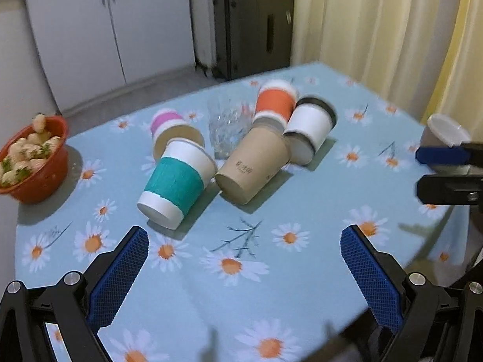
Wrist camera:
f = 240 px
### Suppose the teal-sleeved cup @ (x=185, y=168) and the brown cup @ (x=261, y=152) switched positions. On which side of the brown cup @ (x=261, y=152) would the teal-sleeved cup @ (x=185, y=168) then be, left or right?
Right

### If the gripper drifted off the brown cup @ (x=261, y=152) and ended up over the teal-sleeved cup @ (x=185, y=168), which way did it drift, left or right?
Left

